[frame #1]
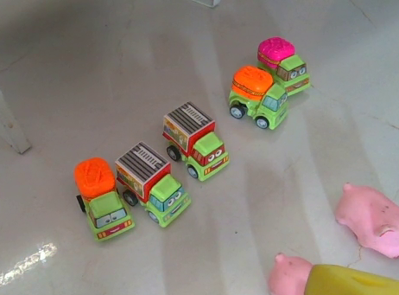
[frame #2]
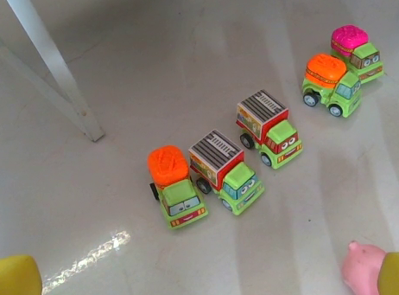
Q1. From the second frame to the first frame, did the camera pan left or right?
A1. right

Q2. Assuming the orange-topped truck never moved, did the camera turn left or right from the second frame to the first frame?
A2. right

